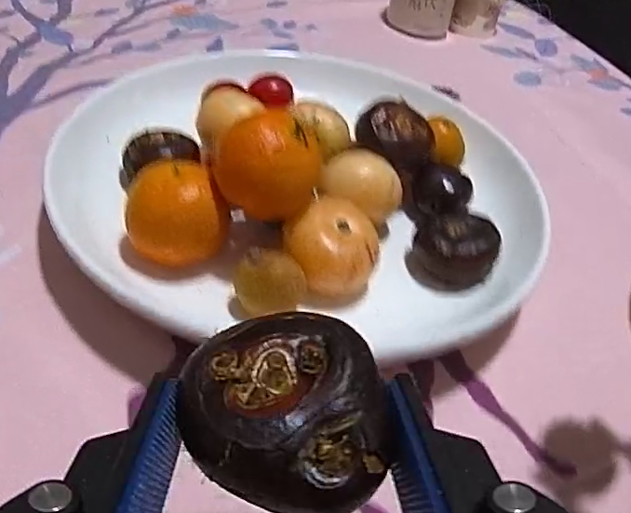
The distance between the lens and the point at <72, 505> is 2.8 inches.
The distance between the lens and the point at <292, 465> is 4.0 inches.
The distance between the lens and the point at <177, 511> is 7.0 inches.
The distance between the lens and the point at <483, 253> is 10.2 inches.
